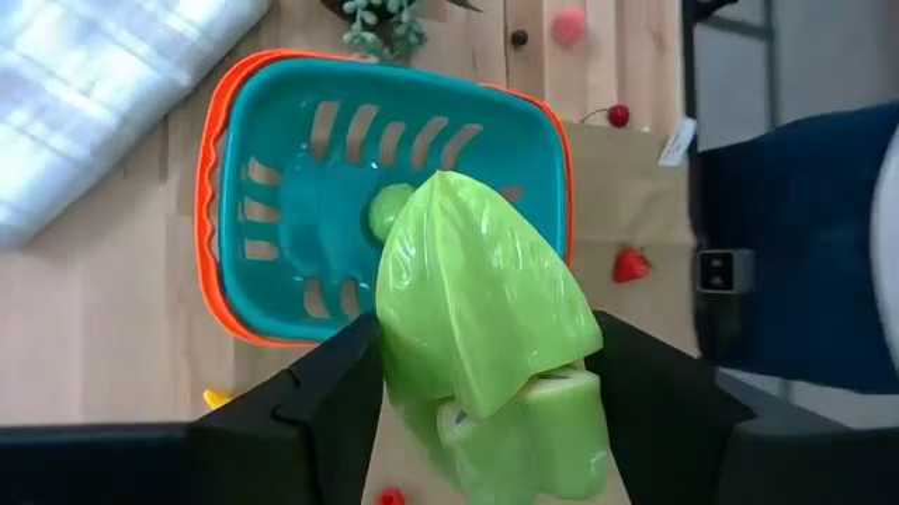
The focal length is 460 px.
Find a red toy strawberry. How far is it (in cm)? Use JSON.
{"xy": [632, 264], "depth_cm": 43.5}
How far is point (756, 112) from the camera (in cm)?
189.8
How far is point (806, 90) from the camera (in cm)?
203.8
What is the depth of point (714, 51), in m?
1.815
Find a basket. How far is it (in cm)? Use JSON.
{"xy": [339, 126], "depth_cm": 32.7}
